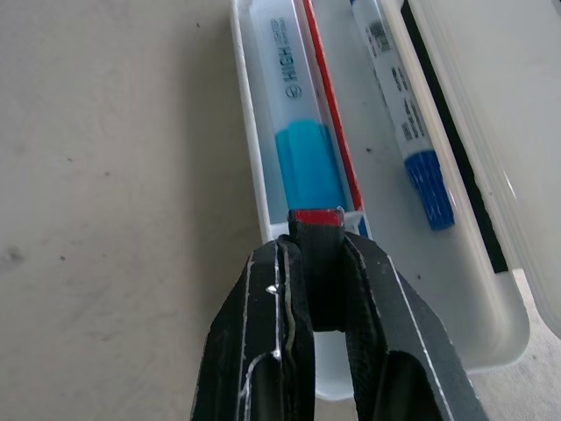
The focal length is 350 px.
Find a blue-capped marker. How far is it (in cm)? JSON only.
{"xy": [412, 136], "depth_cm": 14.8}
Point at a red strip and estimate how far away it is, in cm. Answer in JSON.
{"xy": [320, 56], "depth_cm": 15.9}
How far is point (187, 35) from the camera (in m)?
0.176
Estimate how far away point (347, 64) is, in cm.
16.8
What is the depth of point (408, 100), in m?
0.150
